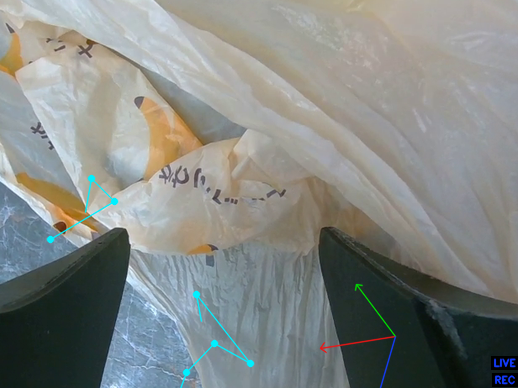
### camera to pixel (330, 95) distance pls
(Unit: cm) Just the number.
16.4

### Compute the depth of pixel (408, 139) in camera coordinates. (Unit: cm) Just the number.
16.5

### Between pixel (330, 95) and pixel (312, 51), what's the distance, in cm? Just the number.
2.4

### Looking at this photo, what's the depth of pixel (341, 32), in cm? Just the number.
17.3

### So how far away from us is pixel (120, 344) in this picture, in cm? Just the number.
19.4

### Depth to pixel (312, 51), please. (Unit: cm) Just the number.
17.0

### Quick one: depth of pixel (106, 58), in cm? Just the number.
16.9

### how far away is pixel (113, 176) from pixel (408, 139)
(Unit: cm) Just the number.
13.7

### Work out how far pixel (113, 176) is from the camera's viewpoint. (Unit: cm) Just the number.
17.2

